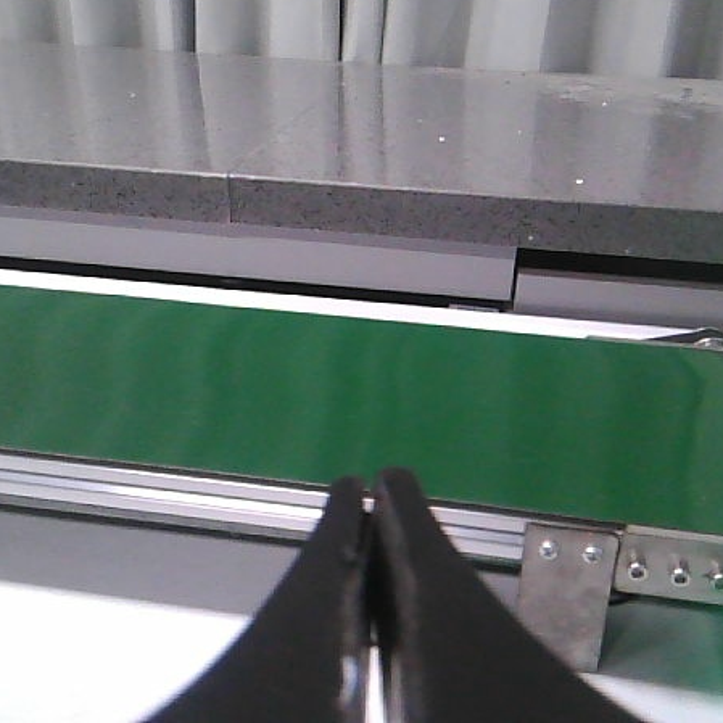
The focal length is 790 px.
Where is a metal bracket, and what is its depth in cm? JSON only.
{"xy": [569, 561], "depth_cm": 29.6}
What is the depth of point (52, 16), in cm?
128.8
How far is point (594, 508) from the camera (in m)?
0.299
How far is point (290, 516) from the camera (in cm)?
31.2
